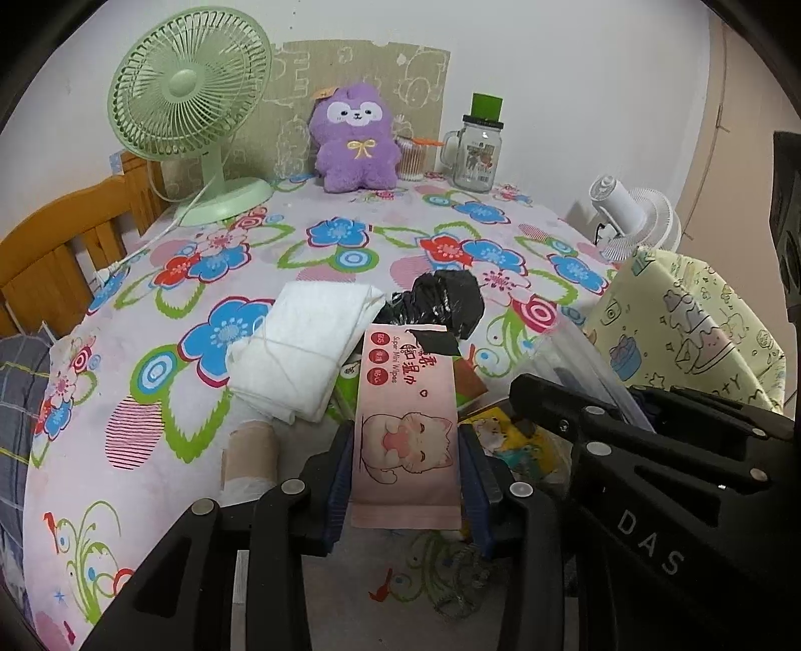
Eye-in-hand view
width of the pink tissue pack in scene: 1.5 in
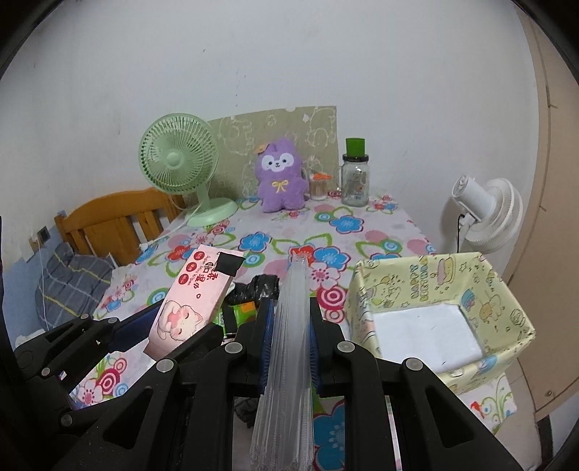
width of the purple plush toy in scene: 5.0 in
